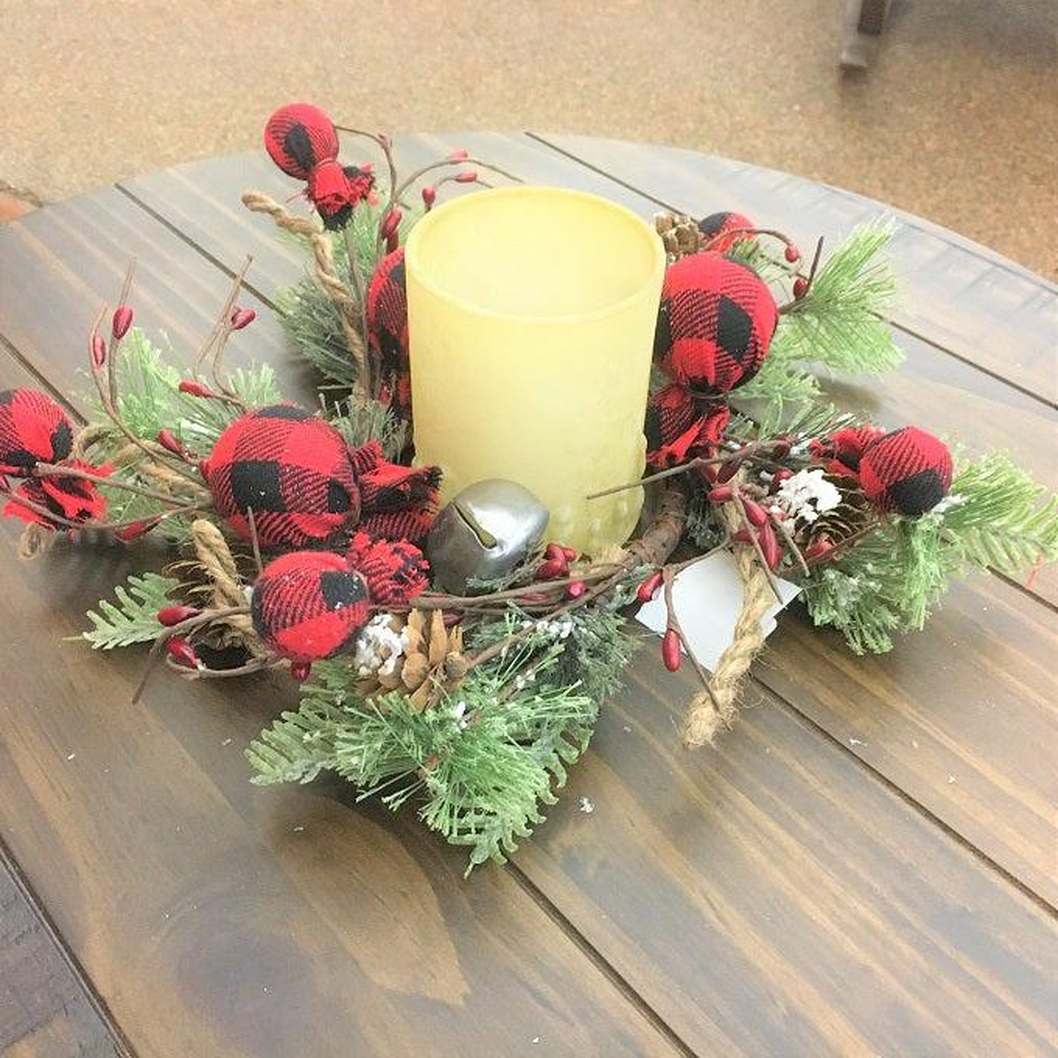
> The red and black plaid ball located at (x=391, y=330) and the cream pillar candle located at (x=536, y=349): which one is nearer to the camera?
the cream pillar candle
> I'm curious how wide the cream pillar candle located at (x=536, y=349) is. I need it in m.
0.087 m
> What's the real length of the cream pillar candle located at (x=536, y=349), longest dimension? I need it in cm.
12.8 cm
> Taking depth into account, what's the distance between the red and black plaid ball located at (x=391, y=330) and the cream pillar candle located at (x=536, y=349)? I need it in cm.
11.7 cm
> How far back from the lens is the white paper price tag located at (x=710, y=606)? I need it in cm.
62.1 cm
